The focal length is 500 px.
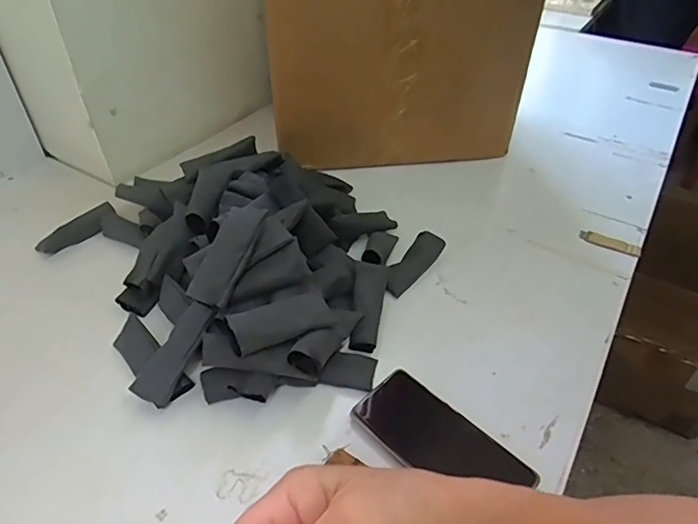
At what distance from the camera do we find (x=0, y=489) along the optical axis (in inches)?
17.23

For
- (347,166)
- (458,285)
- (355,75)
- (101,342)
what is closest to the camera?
(101,342)

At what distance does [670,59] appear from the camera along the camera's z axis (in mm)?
1079

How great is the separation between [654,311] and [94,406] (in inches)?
43.55

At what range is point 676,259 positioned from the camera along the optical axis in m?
1.384

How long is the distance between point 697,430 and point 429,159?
3.486 feet

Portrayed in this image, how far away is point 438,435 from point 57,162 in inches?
29.24

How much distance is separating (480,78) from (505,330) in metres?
0.404

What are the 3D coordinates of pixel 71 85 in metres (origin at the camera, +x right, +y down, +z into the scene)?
(-0.369, -0.236, 0.673)

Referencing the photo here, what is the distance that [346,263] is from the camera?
596mm

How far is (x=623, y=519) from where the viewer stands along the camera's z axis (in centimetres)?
26.3

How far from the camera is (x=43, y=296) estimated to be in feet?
2.012

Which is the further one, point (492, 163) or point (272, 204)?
point (492, 163)

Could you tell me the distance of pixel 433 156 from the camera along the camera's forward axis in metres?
0.853

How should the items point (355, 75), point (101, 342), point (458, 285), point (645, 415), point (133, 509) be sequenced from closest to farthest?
point (133, 509)
point (101, 342)
point (458, 285)
point (355, 75)
point (645, 415)

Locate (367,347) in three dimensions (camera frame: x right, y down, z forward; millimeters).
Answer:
(20, 90, 534)

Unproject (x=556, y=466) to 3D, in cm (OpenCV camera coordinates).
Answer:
(18.4, 18.2, 44.8)

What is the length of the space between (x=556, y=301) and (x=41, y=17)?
719 mm

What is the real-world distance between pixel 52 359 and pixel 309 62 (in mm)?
490

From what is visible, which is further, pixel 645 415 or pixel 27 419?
pixel 645 415

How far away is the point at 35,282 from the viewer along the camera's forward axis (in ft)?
2.063

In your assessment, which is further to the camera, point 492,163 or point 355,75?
point 492,163

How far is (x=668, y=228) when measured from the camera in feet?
4.356
